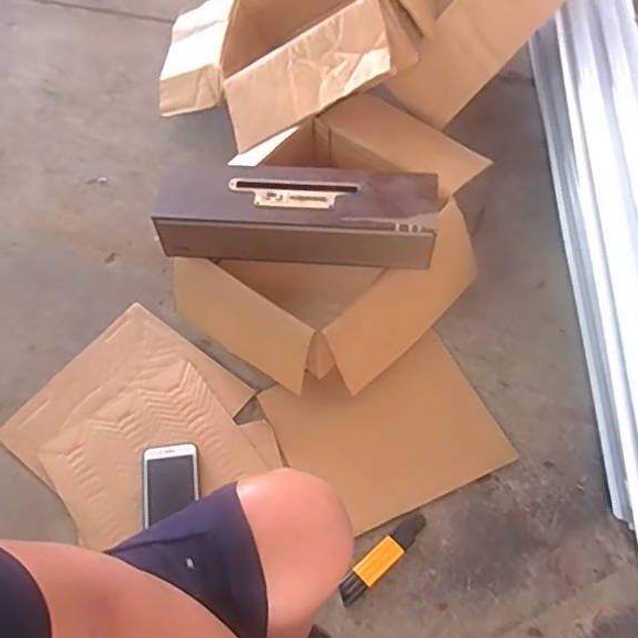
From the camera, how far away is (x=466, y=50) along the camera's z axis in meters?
1.088

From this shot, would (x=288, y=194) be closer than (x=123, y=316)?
Yes

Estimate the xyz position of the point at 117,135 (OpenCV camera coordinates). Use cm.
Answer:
(-39.0, -34.7, 123.4)

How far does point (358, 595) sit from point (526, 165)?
806 millimetres

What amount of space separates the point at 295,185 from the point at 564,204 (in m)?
0.427

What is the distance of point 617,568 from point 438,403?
1.040 ft

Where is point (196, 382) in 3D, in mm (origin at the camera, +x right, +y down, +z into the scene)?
(-189, 99, 945)

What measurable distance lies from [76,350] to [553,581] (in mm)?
782

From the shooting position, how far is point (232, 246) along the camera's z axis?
0.881 metres

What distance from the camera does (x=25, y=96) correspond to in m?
1.265

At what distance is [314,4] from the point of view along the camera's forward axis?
1193mm

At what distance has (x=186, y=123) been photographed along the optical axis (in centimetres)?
120.8

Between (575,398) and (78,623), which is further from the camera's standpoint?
(575,398)

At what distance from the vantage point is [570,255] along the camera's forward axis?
37.06 inches

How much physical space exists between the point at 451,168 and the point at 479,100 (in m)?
0.341

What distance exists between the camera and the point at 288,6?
47.51 inches

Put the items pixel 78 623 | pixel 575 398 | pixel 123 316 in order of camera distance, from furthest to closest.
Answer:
1. pixel 123 316
2. pixel 575 398
3. pixel 78 623

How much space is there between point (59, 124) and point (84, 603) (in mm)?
1104

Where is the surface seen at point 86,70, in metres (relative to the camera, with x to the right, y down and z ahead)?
(-0.477, -0.500, 1.323)

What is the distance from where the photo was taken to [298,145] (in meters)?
1.062

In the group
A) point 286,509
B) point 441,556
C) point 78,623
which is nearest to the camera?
point 78,623

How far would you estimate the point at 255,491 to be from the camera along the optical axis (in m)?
0.437

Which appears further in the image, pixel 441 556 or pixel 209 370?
pixel 209 370
